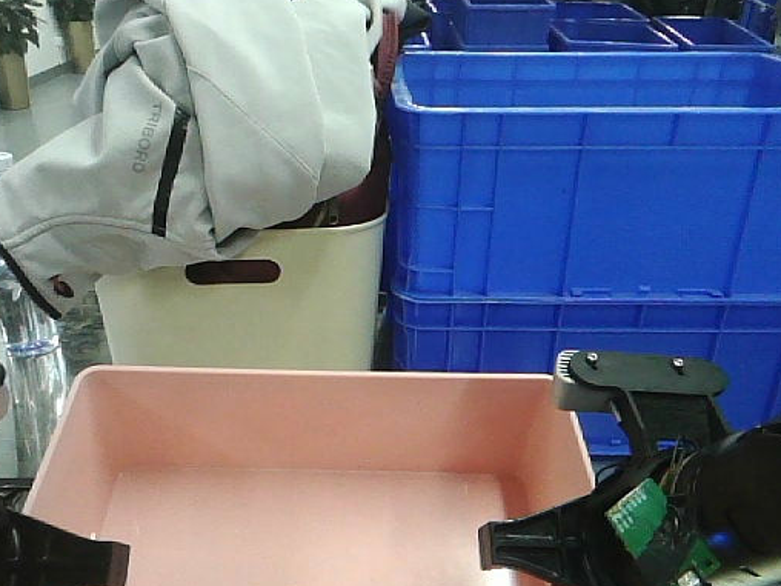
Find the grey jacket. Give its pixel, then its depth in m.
(216, 106), 0.482 m
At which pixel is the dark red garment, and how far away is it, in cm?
(368, 203), 63.8 cm
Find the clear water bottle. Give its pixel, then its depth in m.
(23, 316), 0.874 m
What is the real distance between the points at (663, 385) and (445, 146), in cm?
29.1
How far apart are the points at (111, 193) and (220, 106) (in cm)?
9.0
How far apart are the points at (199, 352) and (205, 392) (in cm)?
14.7
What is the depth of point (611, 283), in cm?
64.3
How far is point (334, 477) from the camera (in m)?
0.557
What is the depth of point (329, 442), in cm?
54.1
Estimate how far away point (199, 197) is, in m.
0.494
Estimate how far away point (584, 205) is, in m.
0.613
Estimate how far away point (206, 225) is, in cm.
50.3
